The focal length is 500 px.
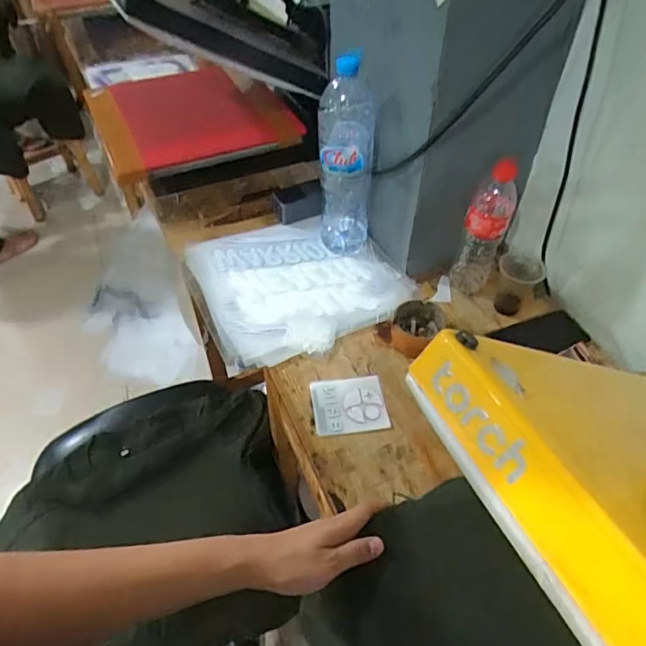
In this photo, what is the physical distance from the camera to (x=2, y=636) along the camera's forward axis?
1.126ft

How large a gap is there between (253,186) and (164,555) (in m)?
0.88

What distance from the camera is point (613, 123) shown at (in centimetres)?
74.6

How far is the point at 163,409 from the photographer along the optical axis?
108.0 centimetres

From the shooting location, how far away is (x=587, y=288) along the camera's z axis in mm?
810

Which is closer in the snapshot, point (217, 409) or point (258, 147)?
point (258, 147)

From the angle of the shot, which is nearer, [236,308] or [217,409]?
[236,308]

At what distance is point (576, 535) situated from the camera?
21.1 centimetres

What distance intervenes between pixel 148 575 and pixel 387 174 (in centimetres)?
63.8

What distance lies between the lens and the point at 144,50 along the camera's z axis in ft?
4.10

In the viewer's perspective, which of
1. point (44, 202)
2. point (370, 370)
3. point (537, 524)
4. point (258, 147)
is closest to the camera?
point (537, 524)

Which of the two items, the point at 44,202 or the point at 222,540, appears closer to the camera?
the point at 222,540

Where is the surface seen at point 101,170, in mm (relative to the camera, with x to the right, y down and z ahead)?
(-1085, -745, 2450)

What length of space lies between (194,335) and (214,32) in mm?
1186

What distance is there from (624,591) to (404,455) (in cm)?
45.2

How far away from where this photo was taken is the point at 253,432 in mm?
1050

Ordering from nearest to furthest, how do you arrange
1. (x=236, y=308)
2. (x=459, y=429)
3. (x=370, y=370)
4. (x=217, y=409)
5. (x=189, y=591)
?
(x=459, y=429), (x=189, y=591), (x=370, y=370), (x=236, y=308), (x=217, y=409)

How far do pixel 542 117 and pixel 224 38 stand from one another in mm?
511

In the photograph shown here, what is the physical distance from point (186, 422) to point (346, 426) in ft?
1.55

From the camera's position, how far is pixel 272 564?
401 mm

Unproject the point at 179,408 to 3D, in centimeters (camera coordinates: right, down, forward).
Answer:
(-30.8, 18.3, 107.4)

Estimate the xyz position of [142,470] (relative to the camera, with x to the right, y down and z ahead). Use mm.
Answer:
(-359, 292, 993)

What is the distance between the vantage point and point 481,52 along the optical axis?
0.61 metres
